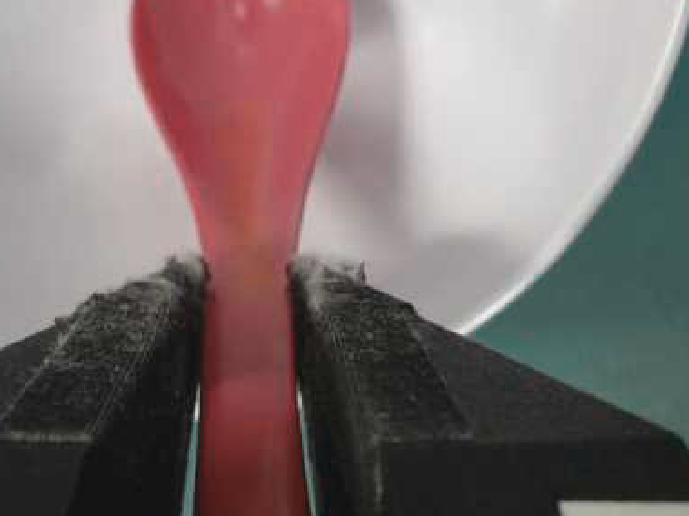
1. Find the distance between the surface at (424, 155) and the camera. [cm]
About 20.1 cm
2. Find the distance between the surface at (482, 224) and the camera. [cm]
About 18.7 cm
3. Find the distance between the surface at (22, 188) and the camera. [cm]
About 20.6 cm
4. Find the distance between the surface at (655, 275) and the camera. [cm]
About 24.4 cm
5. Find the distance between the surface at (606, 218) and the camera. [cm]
About 24.0 cm
